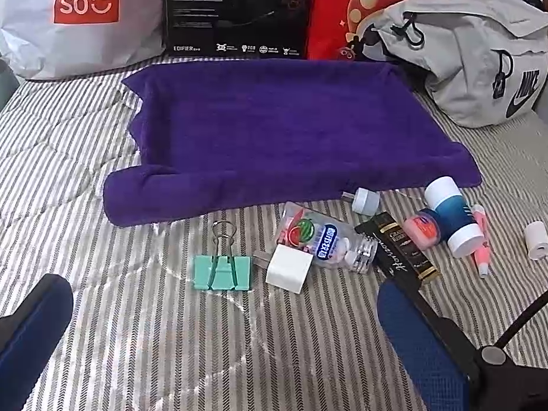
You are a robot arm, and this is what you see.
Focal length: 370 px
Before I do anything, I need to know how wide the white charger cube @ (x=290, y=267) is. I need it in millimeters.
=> Something like 29 millimeters.
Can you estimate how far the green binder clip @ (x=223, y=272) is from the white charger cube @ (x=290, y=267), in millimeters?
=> Around 50 millimeters.
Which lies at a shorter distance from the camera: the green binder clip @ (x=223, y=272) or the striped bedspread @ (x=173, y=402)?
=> Closer: the striped bedspread
